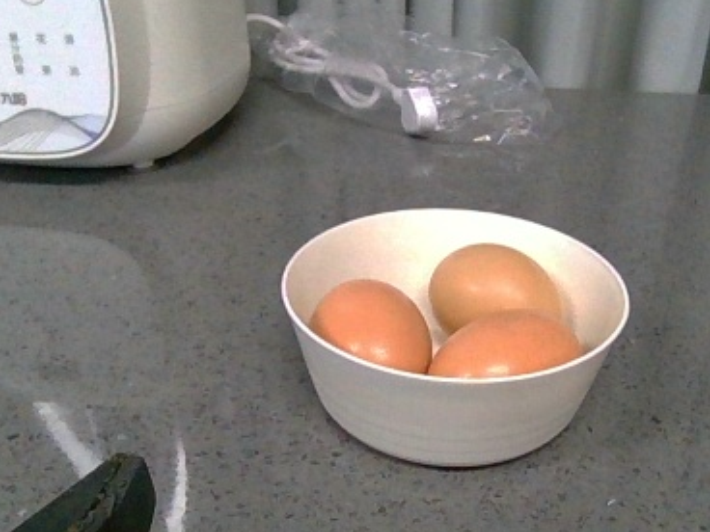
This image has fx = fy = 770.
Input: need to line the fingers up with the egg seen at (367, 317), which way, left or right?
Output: Left.
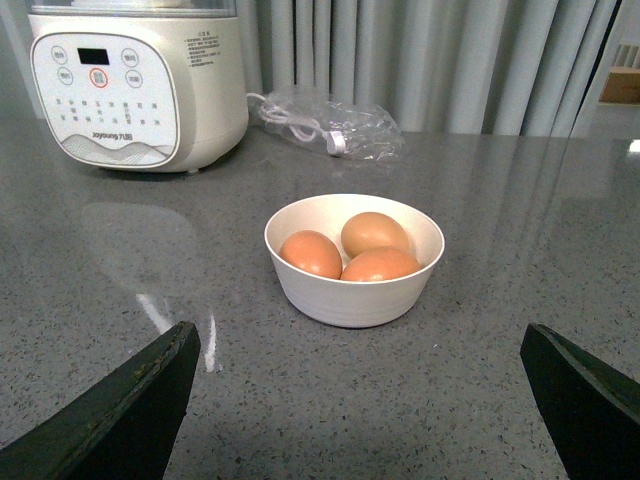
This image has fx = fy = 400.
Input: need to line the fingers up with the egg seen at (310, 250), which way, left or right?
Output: Left.
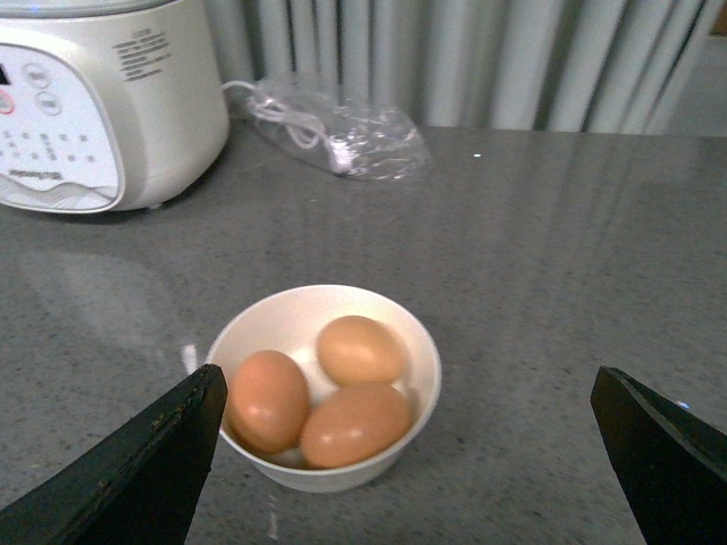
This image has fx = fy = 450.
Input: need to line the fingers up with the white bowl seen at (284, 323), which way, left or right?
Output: Left.
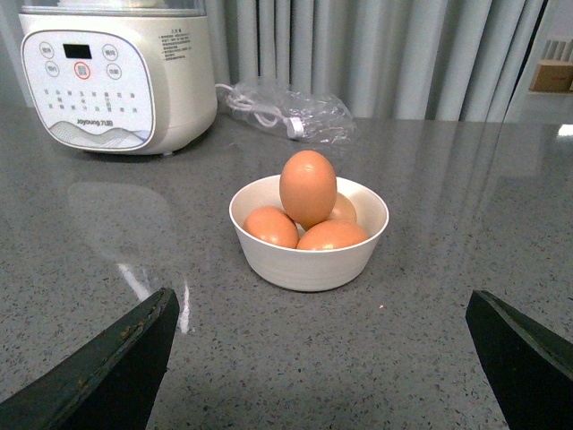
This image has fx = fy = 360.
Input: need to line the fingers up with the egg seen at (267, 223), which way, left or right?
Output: Left.
